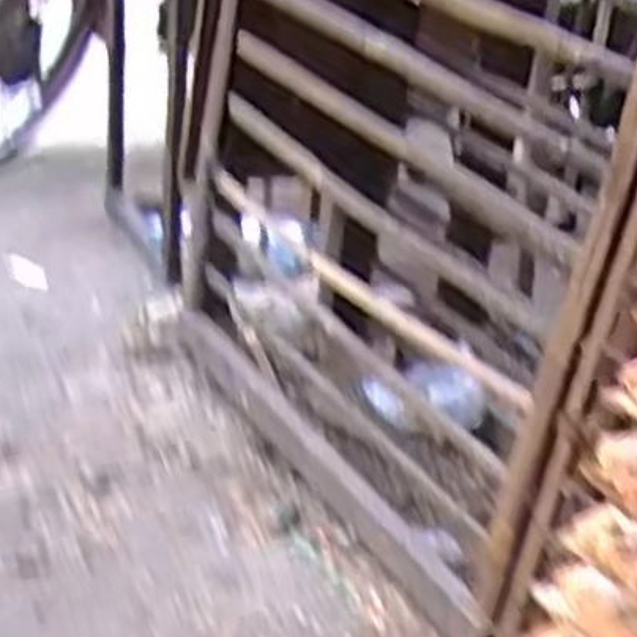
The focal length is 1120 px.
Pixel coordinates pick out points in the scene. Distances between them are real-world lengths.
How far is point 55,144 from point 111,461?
4.055ft

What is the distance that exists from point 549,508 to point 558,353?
0.173m

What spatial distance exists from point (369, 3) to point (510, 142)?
1.185ft

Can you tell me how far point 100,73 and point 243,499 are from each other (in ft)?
4.102

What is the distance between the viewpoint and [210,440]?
1.663 m

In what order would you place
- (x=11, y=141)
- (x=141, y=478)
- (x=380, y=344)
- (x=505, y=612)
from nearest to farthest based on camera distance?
(x=505, y=612) → (x=141, y=478) → (x=380, y=344) → (x=11, y=141)

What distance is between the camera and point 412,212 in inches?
91.65

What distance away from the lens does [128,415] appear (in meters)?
1.762

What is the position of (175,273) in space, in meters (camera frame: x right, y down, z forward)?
(-0.290, -0.091, 2.280)

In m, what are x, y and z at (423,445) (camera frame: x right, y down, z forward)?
(0.156, 0.189, 1.654)

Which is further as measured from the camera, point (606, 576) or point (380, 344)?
point (380, 344)

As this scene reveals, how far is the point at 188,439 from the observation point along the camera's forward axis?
168.3 centimetres

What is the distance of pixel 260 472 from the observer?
1.608m

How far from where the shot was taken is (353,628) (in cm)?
134.8

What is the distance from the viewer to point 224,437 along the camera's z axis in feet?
5.470

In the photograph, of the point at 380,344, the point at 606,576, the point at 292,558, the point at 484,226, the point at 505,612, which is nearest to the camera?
the point at 606,576

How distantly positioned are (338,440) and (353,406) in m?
0.064

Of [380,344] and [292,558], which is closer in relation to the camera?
[292,558]

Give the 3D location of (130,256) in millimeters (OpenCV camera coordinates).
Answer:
(-379, -125, 2259)

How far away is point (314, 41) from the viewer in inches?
63.92

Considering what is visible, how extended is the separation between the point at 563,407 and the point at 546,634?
23.7 cm

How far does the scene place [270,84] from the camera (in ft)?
5.213
